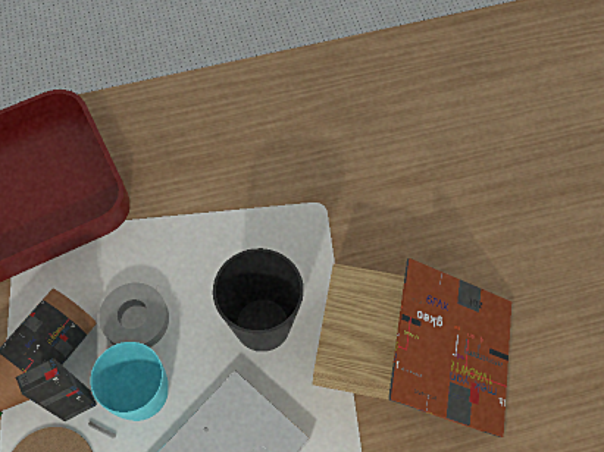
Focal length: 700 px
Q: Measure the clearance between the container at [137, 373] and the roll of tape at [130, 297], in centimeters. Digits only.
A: 0.9
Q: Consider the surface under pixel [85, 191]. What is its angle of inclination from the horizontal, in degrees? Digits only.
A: 0
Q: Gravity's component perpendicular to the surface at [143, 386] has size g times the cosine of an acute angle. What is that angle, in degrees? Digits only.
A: 0
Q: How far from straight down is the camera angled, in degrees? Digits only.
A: 26
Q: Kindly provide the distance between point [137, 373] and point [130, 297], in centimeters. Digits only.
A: 7.9
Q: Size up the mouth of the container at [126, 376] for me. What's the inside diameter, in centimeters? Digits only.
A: 6.6
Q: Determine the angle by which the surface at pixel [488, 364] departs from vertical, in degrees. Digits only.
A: 61
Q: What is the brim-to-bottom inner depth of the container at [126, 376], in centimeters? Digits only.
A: 5.5
